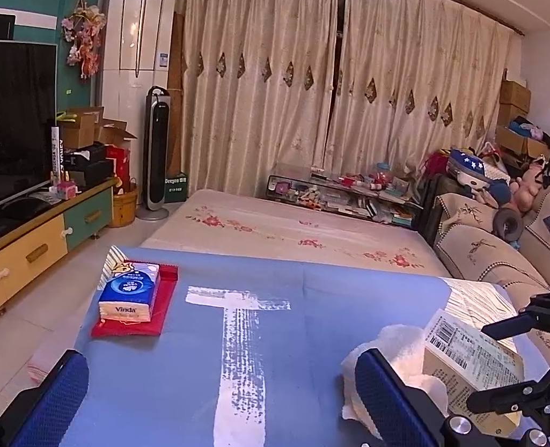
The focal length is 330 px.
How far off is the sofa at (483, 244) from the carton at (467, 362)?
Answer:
~1772 mm.
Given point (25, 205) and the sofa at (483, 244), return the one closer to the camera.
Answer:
Point (25, 205).
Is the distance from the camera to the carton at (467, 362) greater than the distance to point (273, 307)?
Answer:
No.
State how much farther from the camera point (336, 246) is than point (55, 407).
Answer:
~1874 mm.
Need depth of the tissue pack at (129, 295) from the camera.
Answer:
~292 mm.
